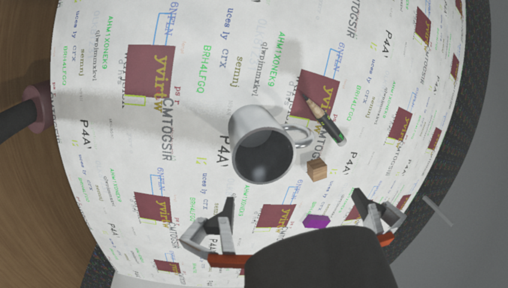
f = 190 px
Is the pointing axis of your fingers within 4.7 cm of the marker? no
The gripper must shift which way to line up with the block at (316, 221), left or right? right
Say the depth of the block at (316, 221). 35.4 cm
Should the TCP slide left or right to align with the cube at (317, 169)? right
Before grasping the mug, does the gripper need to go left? yes
